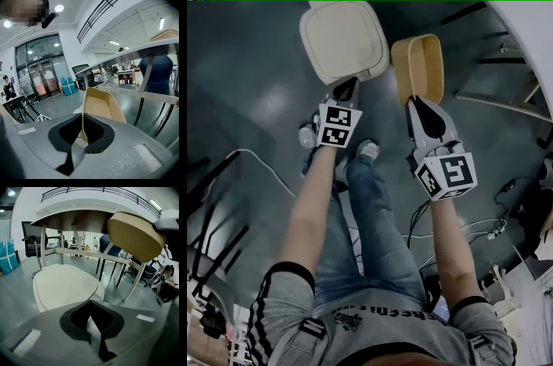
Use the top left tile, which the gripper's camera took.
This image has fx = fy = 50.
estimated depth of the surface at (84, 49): 2.83 meters
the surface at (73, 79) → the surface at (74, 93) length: 1.23 meters
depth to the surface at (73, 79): 3.23 meters
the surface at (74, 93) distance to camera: 2.38 meters
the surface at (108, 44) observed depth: 3.25 meters
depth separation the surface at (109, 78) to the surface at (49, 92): 2.22 meters
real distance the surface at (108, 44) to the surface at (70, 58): 3.10 meters
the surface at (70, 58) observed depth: 2.87 meters
